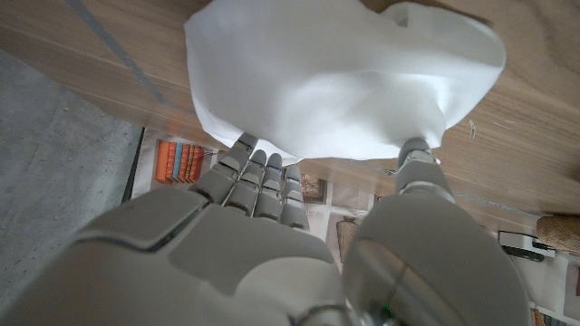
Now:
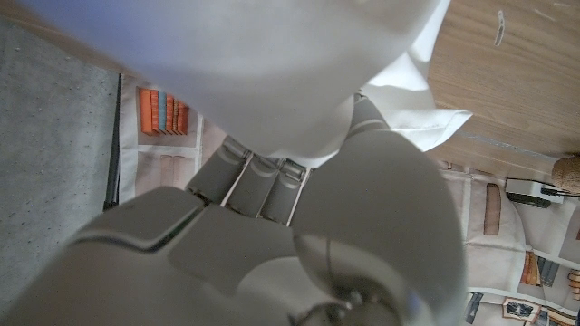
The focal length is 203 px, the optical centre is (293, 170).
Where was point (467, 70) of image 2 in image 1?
[451, 150]
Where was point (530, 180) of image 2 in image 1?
[520, 234]
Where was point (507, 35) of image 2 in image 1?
[477, 133]
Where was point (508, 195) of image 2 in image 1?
[503, 247]
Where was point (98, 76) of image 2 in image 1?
[123, 129]
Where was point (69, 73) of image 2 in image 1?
[100, 127]
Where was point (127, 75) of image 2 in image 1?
[150, 129]
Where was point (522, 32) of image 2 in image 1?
[488, 132]
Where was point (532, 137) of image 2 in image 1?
[513, 198]
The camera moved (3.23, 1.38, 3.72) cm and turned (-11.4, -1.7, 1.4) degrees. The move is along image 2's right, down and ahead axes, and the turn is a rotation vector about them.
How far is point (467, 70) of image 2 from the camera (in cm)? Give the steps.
In image 1: (451, 150)
Lens distortion: small, but non-square pixels can throw off triangulation
Estimated depth ≈ 19.4 cm
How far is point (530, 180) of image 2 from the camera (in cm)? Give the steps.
In image 1: (520, 234)
Lens distortion: small
Without the rotation = (520, 234) rotated by (11.4, 1.7, -1.4) degrees = (526, 188)
Disparity in y = 188 - 180 = 8 px, too small to triangulate
Estimated depth ≈ 66.2 cm
